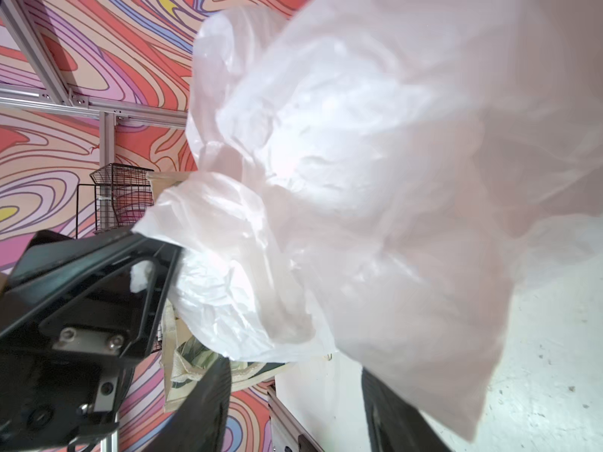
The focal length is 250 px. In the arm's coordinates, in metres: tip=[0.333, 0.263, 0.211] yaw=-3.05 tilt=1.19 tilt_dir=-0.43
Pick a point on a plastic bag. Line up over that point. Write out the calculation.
Plastic bag: pixel (401, 93)
Where the gripper would land: (543, 303)
Gap right in the image ≈ 0.046 m (measured in the arm's xy plane; from this camera angle, the point appears left of the landing spot)
Gap up in the image ≈ 0.077 m
Image right, in the arm's axes = (cos(yaw), sin(yaw)) = (cos(-3.05), sin(-3.05)) = (-0.996, -0.091)
Image up, in the arm's axes = (-sin(yaw), cos(yaw)) = (0.091, -0.996)
Move = gap right * image right + gap up * image up = 0.046 * (-0.996, -0.091) + 0.077 * (0.091, -0.996) = (-0.039, -0.081) m
Goal = tip + move = (0.333, 0.263) + (-0.039, -0.081) = (0.294, 0.182) m
Length of the move = sqrt((-0.039)^2 + (-0.081)^2) = 0.090 m
Lined up before moving (within 0.02 m)? 0.090 >= 0.02, so no
